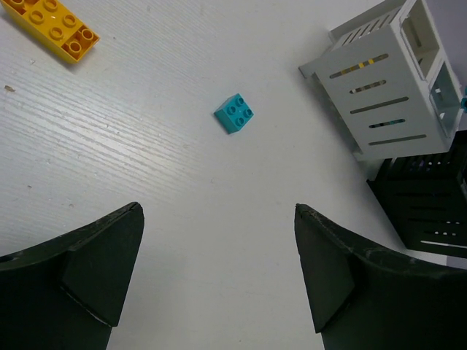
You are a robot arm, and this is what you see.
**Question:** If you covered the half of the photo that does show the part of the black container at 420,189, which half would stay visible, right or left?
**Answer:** left

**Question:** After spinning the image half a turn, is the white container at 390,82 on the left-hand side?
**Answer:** yes

